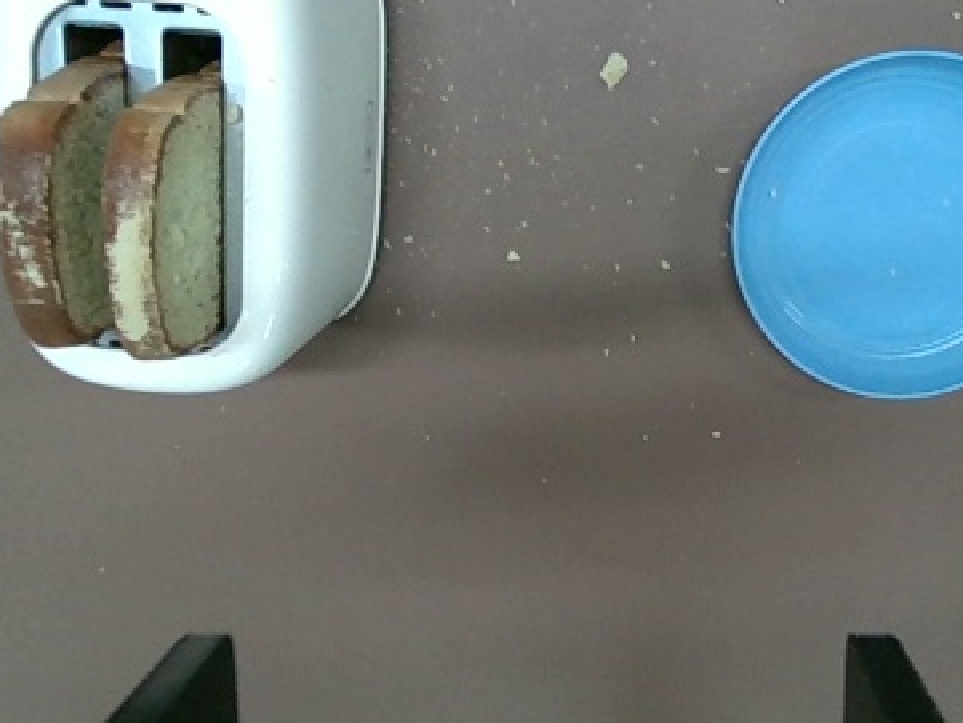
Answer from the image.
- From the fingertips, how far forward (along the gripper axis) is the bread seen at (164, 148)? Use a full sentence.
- In the gripper's forward direction, the gap from the tips to the bread seen at (164, 148) measures 8.7 in.
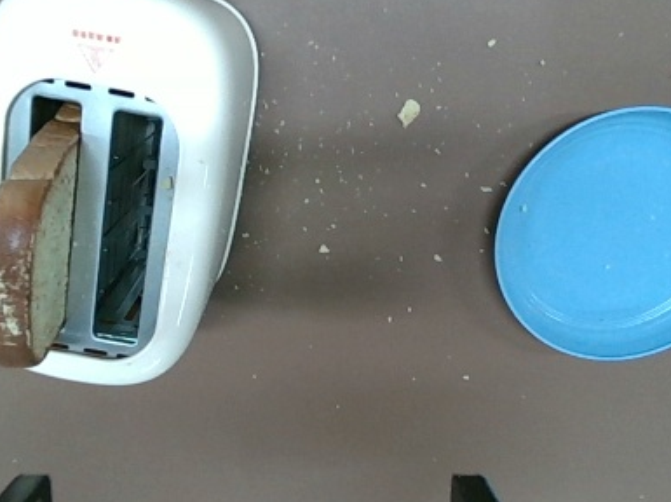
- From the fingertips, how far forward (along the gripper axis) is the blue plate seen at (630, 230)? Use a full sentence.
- In the gripper's forward direction, the gap from the tips to the blue plate seen at (630, 230) measures 14.1 in.
